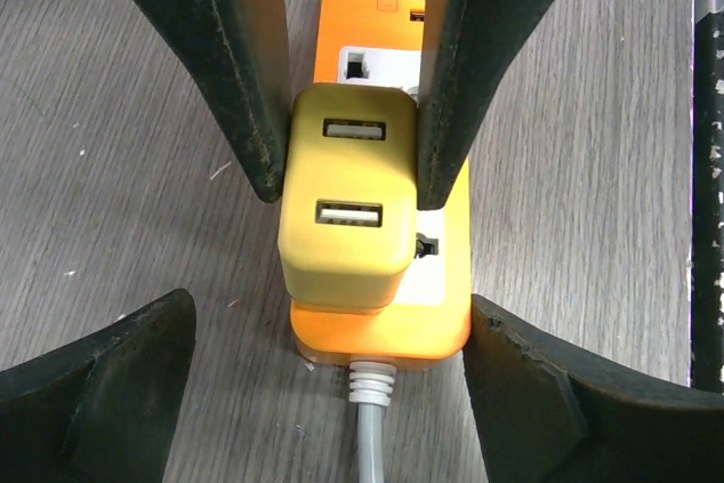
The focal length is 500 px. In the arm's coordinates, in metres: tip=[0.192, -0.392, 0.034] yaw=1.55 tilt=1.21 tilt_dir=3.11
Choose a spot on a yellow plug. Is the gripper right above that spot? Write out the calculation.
Yellow plug: pixel (346, 235)
Where the gripper would land: (326, 303)
Error right in the image ≈ 0.003 m
Error up in the image ≈ -0.001 m
Image right, in the arm's axes = (cos(yaw), sin(yaw)) = (cos(1.55), sin(1.55)) = (0.021, 1.000)
Image up, in the arm's axes = (-sin(yaw), cos(yaw)) = (-1.000, 0.021)
Move = error right * image right + error up * image up = 0.003 * (0.021, 1.000) + (-0.001) * (-1.000, 0.021) = (0.001, 0.003) m
Target = tip + move = (0.192, -0.392) + (0.001, 0.003) = (0.193, -0.389) m
Distance to move = sqrt(0.001^2 + 0.003^2) = 0.003 m
Lined up (within 0.02 m)? 0.003 < 0.02, so yes
